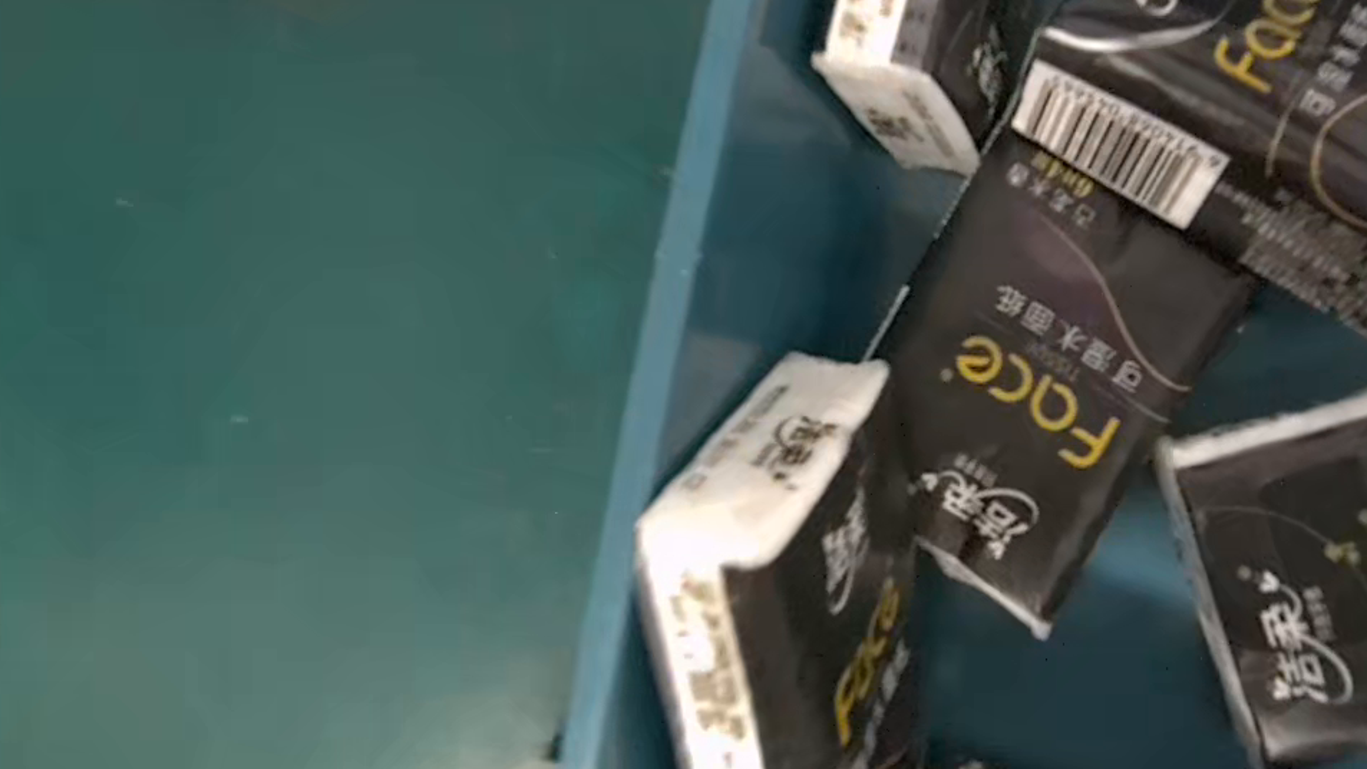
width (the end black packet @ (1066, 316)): 42 millimeters
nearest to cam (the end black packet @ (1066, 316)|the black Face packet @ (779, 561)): the black Face packet
